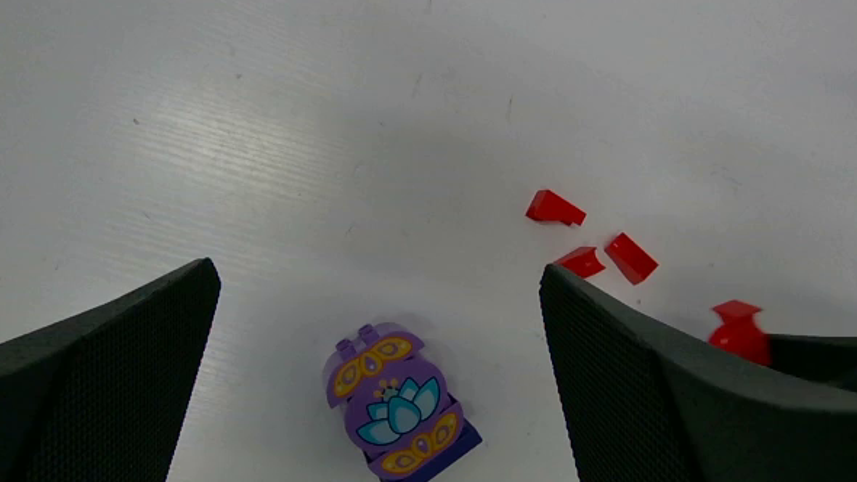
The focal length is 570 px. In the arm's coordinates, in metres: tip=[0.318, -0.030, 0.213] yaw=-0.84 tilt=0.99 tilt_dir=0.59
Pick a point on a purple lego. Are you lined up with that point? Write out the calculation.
Purple lego: at (408, 426)
Spot straight below the gripper: (321, 262)
Gap right in the image ≈ 0.050 m
Gap up in the image ≈ -0.093 m
Image right, in the arm's axes = (cos(yaw), sin(yaw)) = (cos(-0.84), sin(-0.84)) = (0.667, -0.745)
Image up, in the arm's axes = (-sin(yaw), cos(yaw)) = (0.745, 0.667)
Move = gap right × image right + gap up × image up = 0.050 × (0.667, -0.745) + (-0.093) × (0.745, 0.667) = (-0.036, -0.099) m
Target = tip + move = (0.318, -0.030) + (-0.036, -0.099) = (0.282, -0.129) m
Distance to move = √((-0.036)² + (-0.099)²) = 0.105 m
Lined up (within 0.02 m)? 0.105 ≥ 0.02, so no
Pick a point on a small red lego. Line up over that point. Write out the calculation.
Small red lego: at (631, 259)
Spot straight below the gripper: (321, 262)
Gap right in the image ≈ 0.204 m
Gap up in the image ≈ 0.003 m
Image right, in the arm's axes = (cos(yaw), sin(yaw)) = (cos(-0.84), sin(-0.84)) = (0.667, -0.745)
Image up, in the arm's axes = (-sin(yaw), cos(yaw)) = (0.745, 0.667)
Move = gap right × image right + gap up × image up = 0.204 × (0.667, -0.745) + 0.003 × (0.745, 0.667) = (0.138, -0.150) m
Target = tip + move = (0.318, -0.030) + (0.138, -0.150) = (0.456, -0.180) m
Distance to move = √(0.138² + (-0.150)²) = 0.204 m
Lined up to begin with (within 0.02 m)? 0.204 ≥ 0.02, so no
